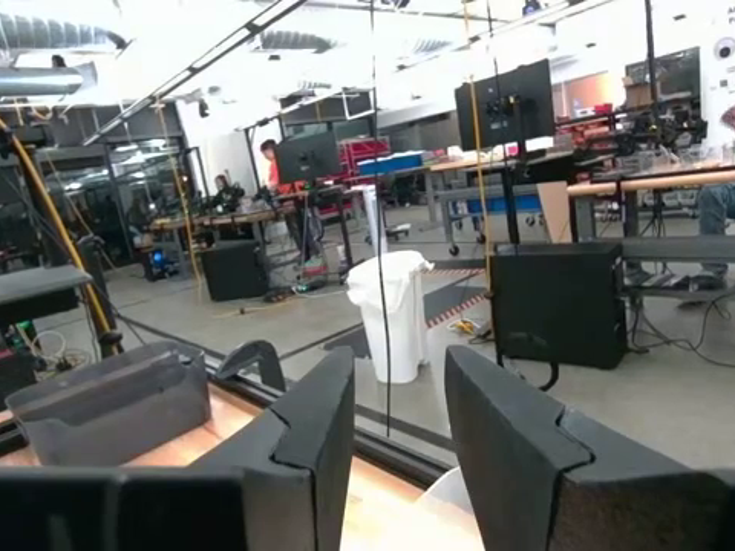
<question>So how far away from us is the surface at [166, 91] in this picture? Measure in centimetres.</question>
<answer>It's 512.1 centimetres away.</answer>
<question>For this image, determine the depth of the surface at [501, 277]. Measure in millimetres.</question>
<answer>Approximately 2387 millimetres.</answer>
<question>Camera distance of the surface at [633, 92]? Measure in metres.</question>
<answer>The surface at [633, 92] sits about 4.581 metres away.</answer>
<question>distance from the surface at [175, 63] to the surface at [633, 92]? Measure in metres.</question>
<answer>4.506 metres</answer>
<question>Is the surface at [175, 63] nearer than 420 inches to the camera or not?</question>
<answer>Yes.</answer>
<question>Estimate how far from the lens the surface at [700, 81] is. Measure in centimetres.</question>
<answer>Maybe 449.3 centimetres.</answer>
